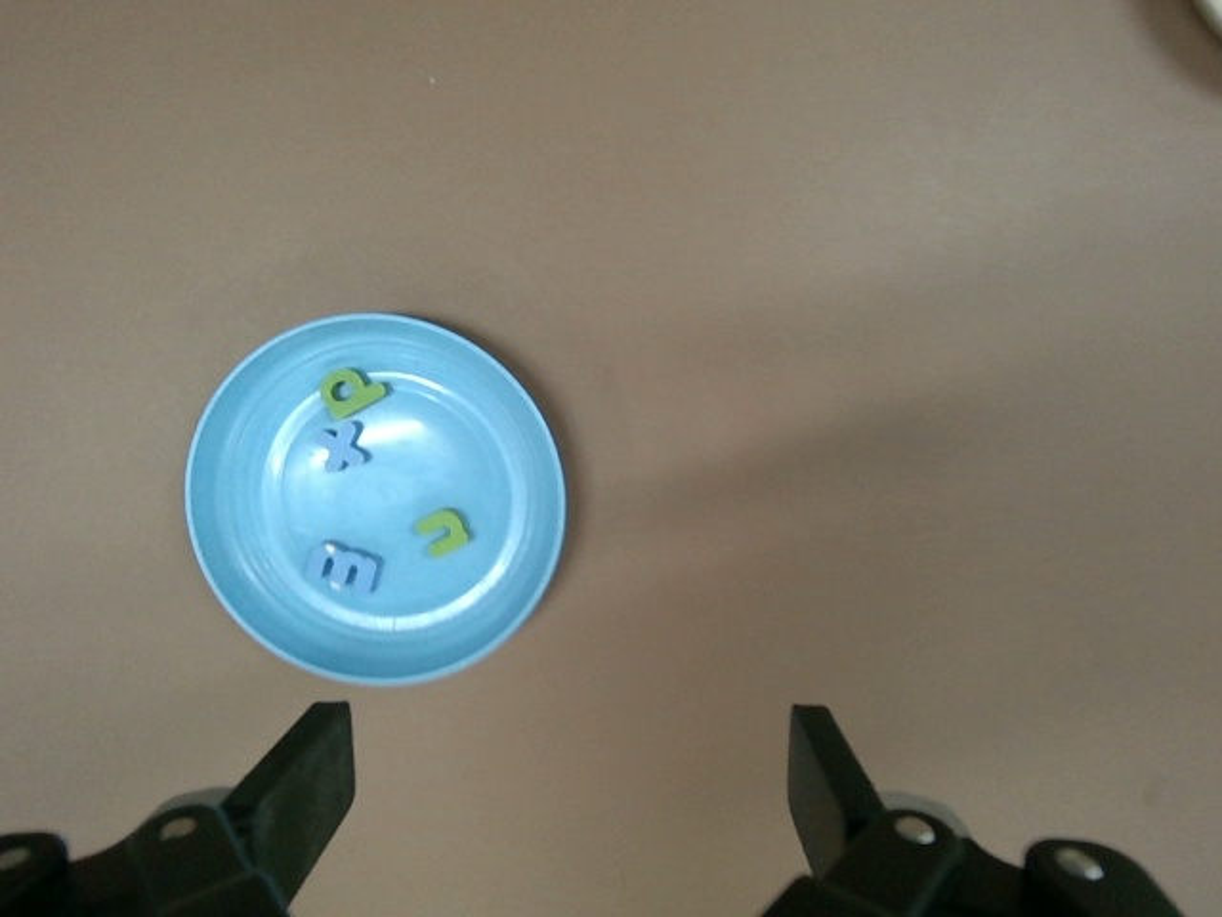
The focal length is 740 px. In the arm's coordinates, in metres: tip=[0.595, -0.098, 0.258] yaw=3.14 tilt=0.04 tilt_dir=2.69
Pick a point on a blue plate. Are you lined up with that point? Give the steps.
Blue plate: at (375, 478)
Spot straight below the gripper: (581, 526)
Offset right in the picture ≈ -0.114 m
Offset up in the picture ≈ 0.032 m
Picture right, in the arm's axes = (cos(yaw), sin(yaw)) = (cos(3.14), sin(3.14)) = (-1.000, 0.002)
Picture up, in the arm's axes = (-sin(yaw), cos(yaw)) = (-0.002, -1.000)
Move = offset right × picture right + offset up × picture up = -0.114 × (-1.000, 0.002) + 0.032 × (-0.002, -1.000) = (0.114, -0.032) m
Target = tip + move = (0.595, -0.098) + (0.114, -0.032) = (0.709, -0.130) m
Length of the move = √(0.114² + (-0.032)²) = 0.118 m
Lined up (within 0.02 m)? 0.118 ≥ 0.02, so no
